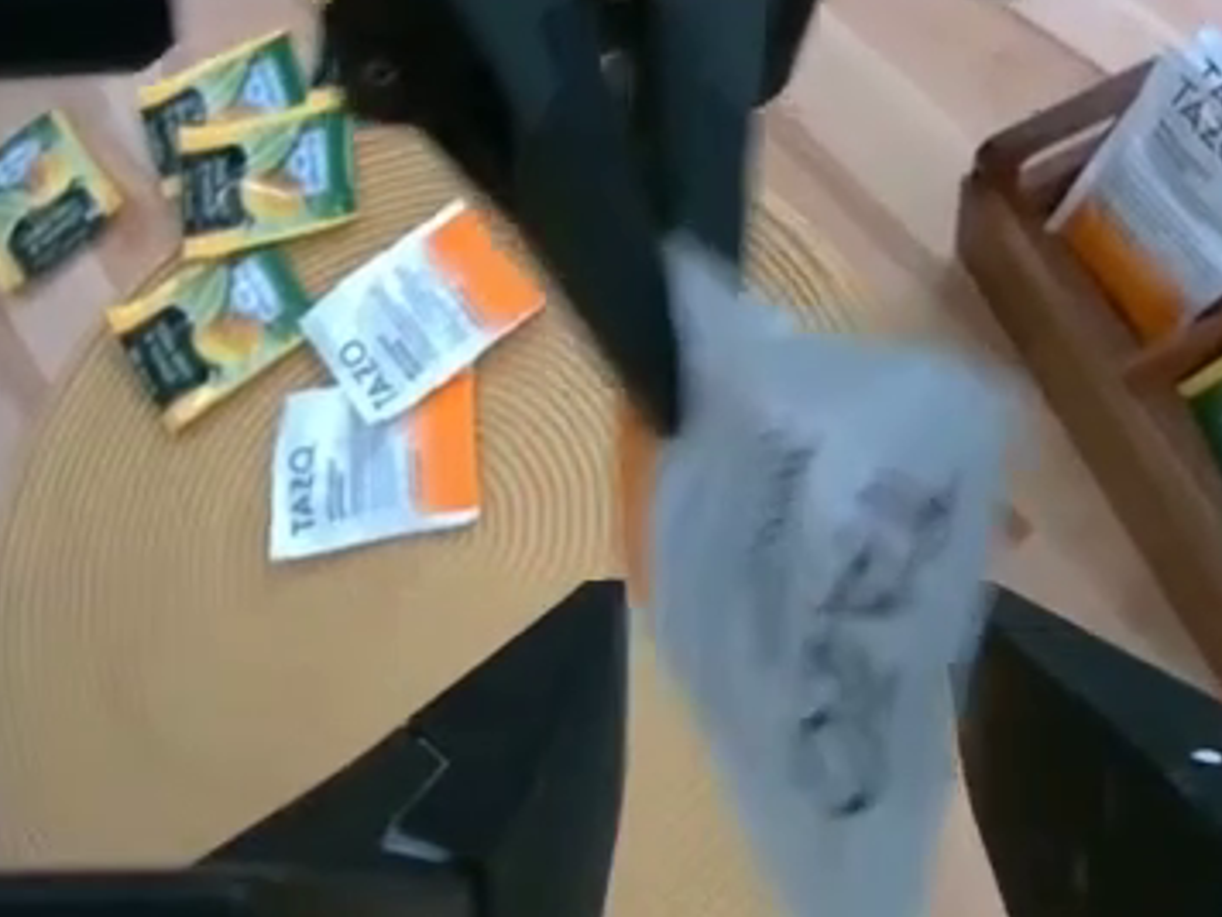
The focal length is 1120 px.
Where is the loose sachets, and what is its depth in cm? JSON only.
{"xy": [266, 286], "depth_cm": 44.9}
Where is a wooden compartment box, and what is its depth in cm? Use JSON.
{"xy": [1124, 451], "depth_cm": 33.9}
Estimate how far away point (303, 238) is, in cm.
45.7
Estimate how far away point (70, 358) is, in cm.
46.2
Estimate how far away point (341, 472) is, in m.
0.418
